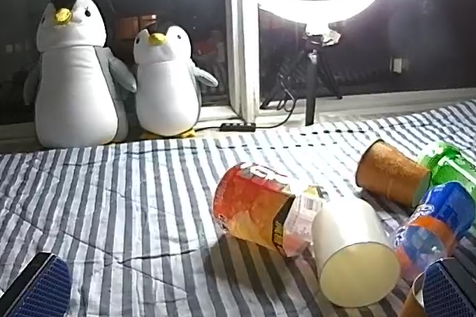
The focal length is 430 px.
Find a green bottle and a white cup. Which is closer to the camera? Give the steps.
Green bottle: pixel (449, 165), depth ≈ 51.7 cm
White cup: pixel (356, 260), depth ≈ 35.4 cm
Comparison: 35.4 < 51.7
Answer: white cup
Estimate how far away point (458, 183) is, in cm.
45.2
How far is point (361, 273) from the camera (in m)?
0.357
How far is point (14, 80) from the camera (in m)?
0.839
